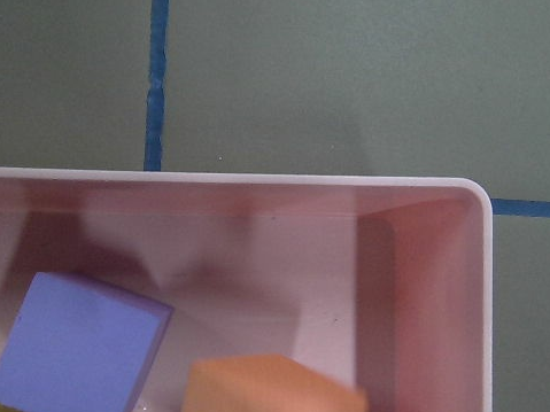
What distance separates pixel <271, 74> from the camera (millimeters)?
approx. 330 millimeters

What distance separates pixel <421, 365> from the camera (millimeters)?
approx. 286 millimeters

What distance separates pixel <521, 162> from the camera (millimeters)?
approx. 339 millimeters

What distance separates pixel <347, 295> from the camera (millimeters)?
approx. 321 millimeters

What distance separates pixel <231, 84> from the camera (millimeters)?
approx. 327 millimeters

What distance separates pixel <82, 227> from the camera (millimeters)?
approx. 311 millimeters

